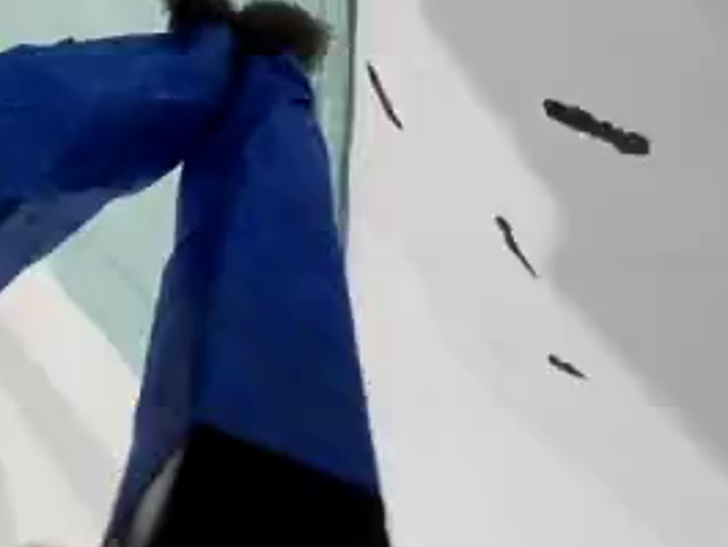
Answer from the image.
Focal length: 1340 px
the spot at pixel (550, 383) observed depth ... 186 mm.
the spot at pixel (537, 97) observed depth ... 173 mm.
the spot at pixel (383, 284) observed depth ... 205 mm.
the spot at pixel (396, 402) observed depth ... 210 mm.
